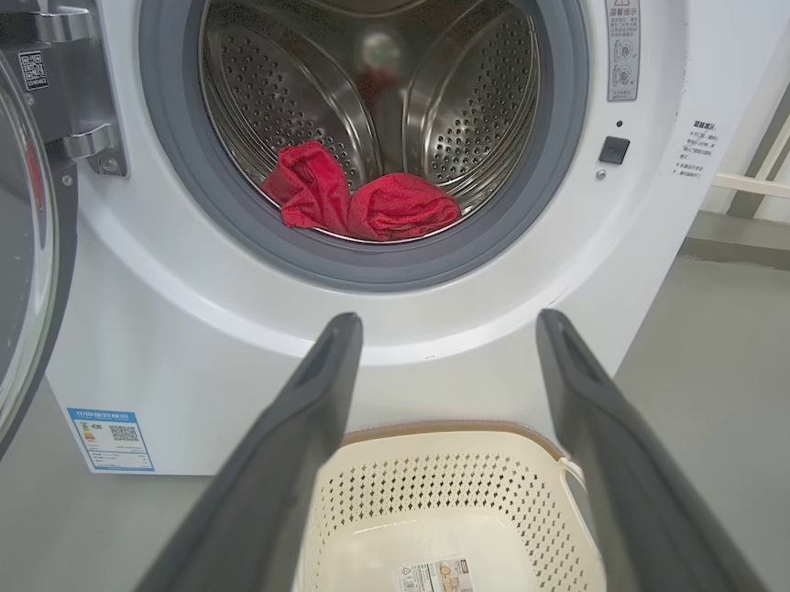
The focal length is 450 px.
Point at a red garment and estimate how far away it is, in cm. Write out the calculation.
Location: (306, 187)
Edges: (303, 227), (308, 143)
Size in the image = sqrt((308 - 303)^2 + (227 - 143)^2) = 84 px
True size: about 8.7 cm
Distance from the camera = focal length * true size / size in the image = 450 * 8.7 / 84 = 46.6 cm
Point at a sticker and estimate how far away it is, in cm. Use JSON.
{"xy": [111, 439], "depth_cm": 48.7}
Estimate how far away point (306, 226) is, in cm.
46.0
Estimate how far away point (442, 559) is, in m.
0.507
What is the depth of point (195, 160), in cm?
35.5
